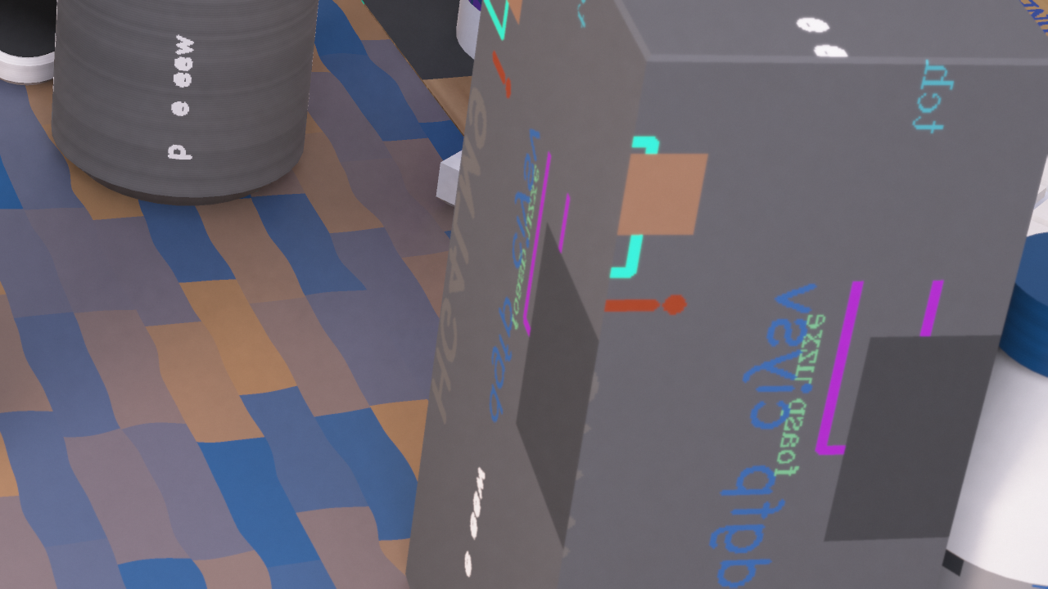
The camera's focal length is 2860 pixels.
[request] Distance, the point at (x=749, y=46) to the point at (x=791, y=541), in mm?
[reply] Roughly 95 mm
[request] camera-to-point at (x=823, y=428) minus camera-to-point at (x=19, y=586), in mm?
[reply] Roughly -104 mm
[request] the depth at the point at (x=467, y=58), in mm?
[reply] Roughly 798 mm
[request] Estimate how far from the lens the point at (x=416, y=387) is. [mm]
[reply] Roughly 657 mm
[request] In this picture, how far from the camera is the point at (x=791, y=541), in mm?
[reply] Roughly 486 mm
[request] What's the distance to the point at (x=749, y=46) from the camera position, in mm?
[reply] Roughly 434 mm
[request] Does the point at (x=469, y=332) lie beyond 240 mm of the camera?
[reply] Yep
